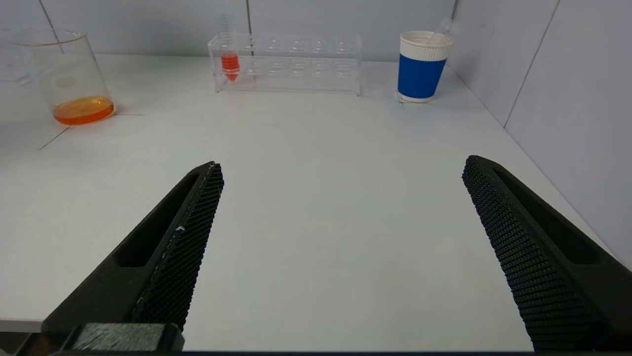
Length of the cup at <422, 55> (longest side)? Roughly is fine.
11 centimetres
What's the cup at <422, 55>'s width? Roughly is fine.
6 centimetres
